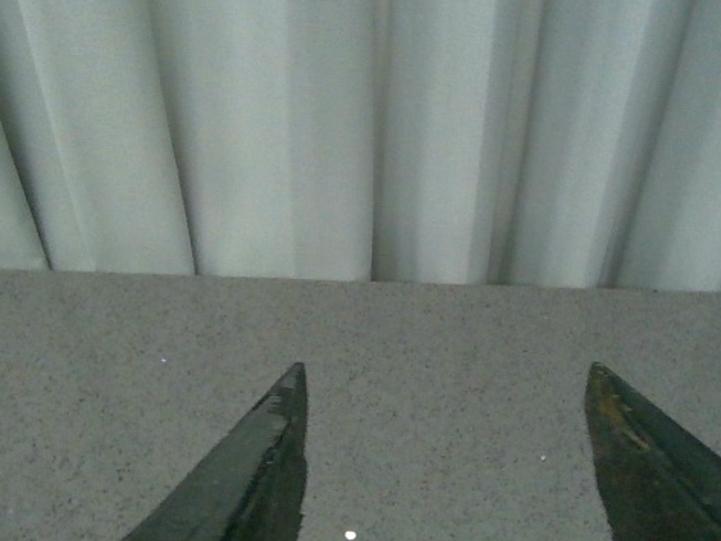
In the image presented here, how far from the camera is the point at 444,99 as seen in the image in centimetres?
48.7

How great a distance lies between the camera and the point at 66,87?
1.541ft

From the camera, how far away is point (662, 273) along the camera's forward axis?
60.4cm

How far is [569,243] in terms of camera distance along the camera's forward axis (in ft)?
1.883

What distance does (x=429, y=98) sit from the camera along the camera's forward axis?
19.39 inches

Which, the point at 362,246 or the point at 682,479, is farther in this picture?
the point at 362,246

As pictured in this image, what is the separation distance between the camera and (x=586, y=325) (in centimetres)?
53.3

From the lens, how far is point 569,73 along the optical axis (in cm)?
49.4

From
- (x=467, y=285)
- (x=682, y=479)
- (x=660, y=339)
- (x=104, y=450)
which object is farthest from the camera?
(x=467, y=285)

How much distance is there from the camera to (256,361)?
19.35 inches

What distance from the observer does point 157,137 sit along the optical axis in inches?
20.00

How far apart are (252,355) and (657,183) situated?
1.338 ft

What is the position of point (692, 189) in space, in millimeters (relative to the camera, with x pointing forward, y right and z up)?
(544, 308, 75)

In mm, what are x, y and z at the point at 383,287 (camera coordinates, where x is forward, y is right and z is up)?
(577, 22, -15)

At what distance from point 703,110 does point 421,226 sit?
0.268 m

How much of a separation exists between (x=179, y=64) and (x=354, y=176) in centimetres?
16.8

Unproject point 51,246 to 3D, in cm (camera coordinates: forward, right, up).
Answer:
(59.4, -29.7, 2.4)

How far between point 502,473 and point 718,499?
35.8 cm

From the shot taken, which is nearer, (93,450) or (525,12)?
(93,450)

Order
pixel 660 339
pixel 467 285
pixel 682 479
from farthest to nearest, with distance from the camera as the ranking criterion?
pixel 467 285, pixel 660 339, pixel 682 479

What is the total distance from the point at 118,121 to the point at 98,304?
0.167 metres

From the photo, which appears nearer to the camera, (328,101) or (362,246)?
(328,101)

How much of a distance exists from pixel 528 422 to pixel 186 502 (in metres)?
0.403
